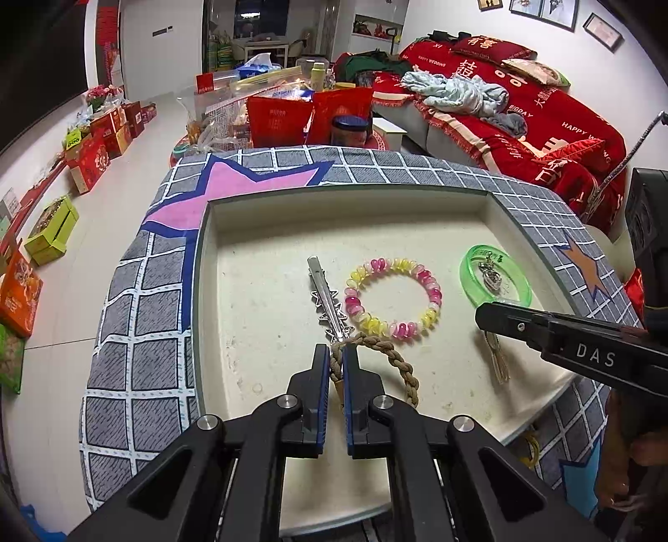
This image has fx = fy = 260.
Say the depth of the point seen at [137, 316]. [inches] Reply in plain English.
Looking through the camera, the point seen at [137, 316] is about 5.7 inches away.
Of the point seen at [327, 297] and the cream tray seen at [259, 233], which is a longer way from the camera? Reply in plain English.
Of the point seen at [327, 297] and the cream tray seen at [259, 233], the one sitting further away is the cream tray.
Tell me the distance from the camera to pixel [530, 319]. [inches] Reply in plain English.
Along the camera's viewing axis, pixel [530, 319] is 4.6 inches out.
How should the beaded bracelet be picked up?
Grip it gently, without pulling on the string
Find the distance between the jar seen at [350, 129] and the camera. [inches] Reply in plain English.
The depth of the jar seen at [350, 129] is 21.7 inches.
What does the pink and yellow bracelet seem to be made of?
It seems to be made of small, shiny beads strung together.
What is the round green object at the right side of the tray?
A translucent green bangle
